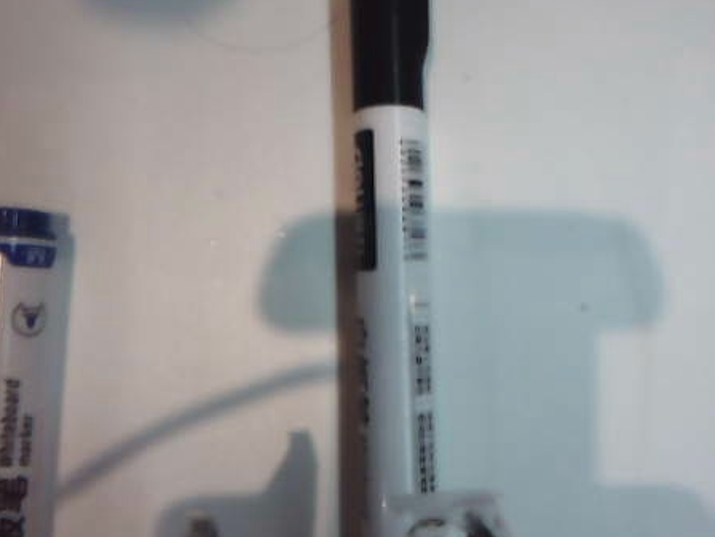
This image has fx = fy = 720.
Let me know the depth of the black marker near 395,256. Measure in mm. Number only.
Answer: 152
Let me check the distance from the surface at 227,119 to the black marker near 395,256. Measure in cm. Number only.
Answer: 4.8
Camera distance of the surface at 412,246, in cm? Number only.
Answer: 15.3
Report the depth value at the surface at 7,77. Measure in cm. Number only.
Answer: 16.0
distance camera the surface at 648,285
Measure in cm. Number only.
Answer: 15.8
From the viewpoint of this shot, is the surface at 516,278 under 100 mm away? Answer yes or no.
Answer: No.
